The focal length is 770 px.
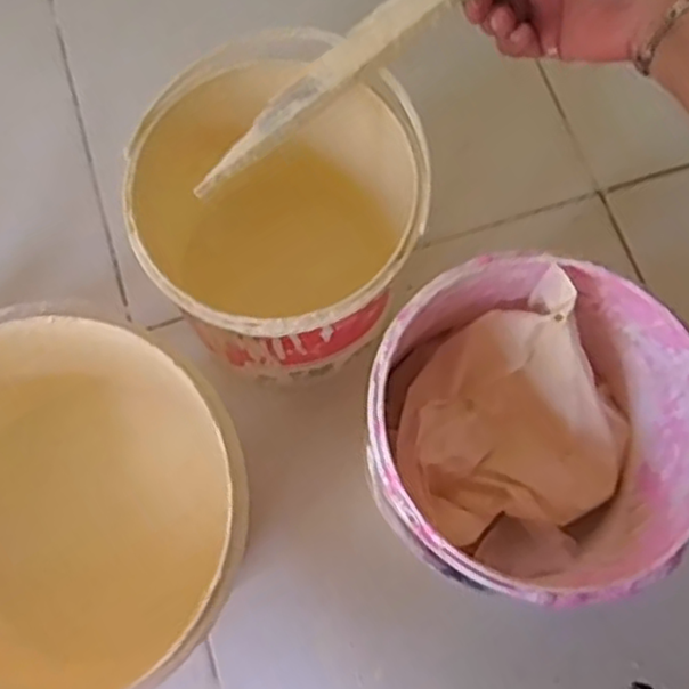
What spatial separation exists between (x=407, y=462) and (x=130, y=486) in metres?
0.18

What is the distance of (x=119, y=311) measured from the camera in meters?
0.61

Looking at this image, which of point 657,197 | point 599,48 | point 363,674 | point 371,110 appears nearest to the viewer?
point 599,48

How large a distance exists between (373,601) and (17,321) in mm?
320

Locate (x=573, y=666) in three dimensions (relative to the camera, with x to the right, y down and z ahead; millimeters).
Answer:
(154, 219, 558)

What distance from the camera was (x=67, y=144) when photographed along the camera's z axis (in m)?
0.65

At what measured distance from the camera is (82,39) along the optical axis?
26.18 inches

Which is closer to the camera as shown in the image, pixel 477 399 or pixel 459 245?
pixel 477 399

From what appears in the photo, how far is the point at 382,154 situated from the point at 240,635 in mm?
352

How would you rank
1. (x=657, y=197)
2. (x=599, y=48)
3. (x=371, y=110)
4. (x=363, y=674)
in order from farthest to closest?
(x=657, y=197), (x=363, y=674), (x=371, y=110), (x=599, y=48)

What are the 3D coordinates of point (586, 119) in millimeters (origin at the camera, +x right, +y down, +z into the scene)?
(199, -188, 650)

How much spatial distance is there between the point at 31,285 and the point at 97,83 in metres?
0.19

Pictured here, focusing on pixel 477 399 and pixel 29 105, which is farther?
pixel 29 105

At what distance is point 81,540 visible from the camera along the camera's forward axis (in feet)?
1.60

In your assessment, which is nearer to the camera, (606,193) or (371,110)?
(371,110)

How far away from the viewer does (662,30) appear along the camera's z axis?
0.38 meters

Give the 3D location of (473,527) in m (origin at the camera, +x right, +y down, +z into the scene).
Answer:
(0.083, 0.119, 0.523)

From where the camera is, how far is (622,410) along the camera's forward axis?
1.760ft

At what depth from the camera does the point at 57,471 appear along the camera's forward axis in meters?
0.48

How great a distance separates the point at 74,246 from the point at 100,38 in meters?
0.20

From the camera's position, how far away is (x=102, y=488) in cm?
49.8

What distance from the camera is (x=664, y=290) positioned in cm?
63.1

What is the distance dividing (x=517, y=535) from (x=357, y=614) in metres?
0.13
